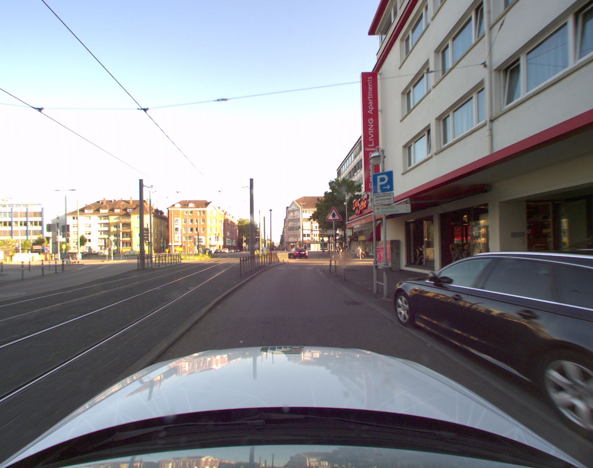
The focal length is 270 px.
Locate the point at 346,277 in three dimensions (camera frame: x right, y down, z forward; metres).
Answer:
(2.35, 2.10, 13.13)

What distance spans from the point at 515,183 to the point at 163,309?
10000 millimetres

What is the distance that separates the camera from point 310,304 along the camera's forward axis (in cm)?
709

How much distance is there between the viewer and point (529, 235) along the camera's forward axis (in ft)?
33.8

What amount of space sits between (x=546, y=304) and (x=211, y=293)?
24.8ft

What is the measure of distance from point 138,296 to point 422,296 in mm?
7827

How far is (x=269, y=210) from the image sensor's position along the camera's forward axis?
22738 millimetres

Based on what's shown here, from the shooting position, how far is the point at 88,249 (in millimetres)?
74792

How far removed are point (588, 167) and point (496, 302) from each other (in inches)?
219

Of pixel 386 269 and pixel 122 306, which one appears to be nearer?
pixel 122 306

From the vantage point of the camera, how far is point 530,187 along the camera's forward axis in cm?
750

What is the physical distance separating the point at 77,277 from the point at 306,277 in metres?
13.4

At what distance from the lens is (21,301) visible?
23.7 ft

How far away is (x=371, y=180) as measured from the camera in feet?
26.4

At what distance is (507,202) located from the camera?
8.57m

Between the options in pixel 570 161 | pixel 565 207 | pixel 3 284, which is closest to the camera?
pixel 570 161

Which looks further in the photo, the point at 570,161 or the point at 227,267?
the point at 227,267

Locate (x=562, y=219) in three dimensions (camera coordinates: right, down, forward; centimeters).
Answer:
(800, -41, 870)

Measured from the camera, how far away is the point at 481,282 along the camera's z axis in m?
3.38

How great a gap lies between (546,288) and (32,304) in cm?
1057

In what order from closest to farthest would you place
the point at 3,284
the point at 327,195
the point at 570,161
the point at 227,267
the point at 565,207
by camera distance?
the point at 570,161, the point at 565,207, the point at 3,284, the point at 227,267, the point at 327,195

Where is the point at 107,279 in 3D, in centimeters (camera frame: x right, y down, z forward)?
(-933, 222, 1238)

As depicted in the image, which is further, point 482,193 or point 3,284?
point 3,284
